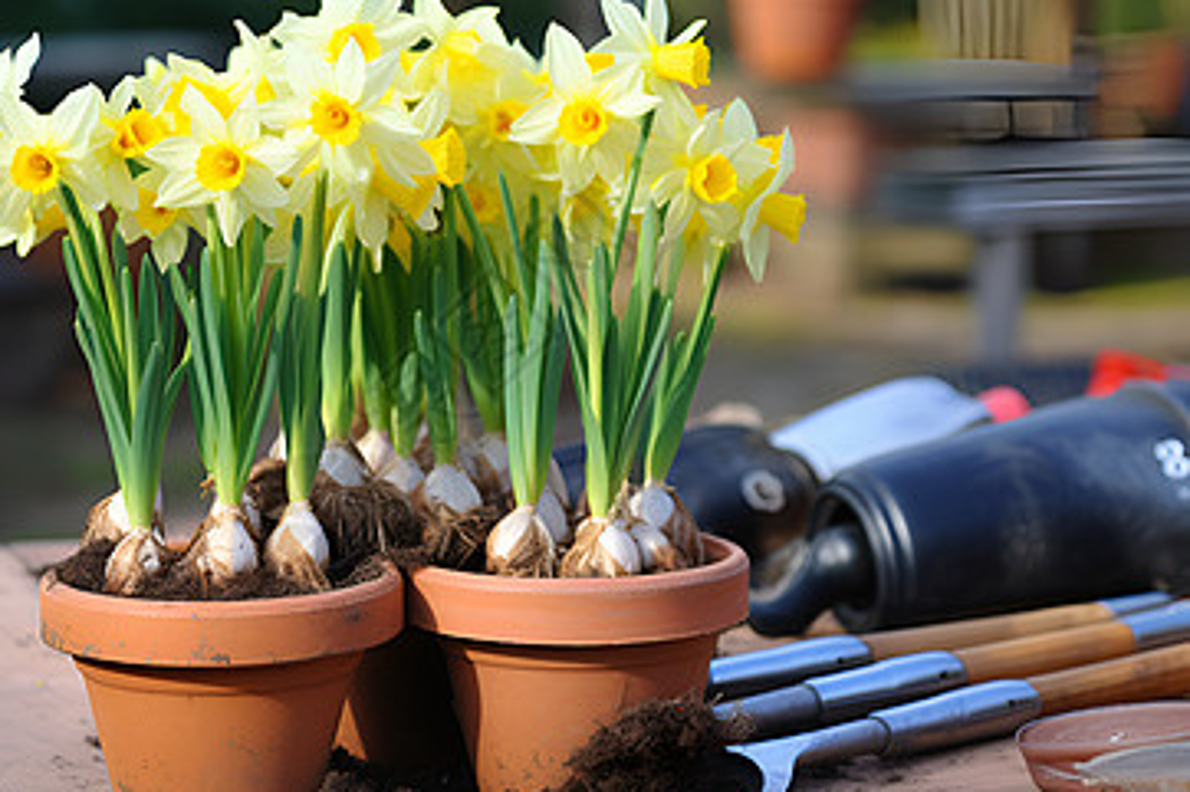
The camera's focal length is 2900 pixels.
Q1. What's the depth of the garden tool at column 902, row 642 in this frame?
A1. About 126.4 centimeters

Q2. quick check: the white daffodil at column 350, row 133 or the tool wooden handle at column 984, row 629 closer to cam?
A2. The white daffodil

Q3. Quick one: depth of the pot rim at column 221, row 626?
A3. About 102.8 centimeters

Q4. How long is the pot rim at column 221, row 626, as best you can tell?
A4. About 12.9 centimeters

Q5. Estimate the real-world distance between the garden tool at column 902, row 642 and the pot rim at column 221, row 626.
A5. About 36.6 centimeters

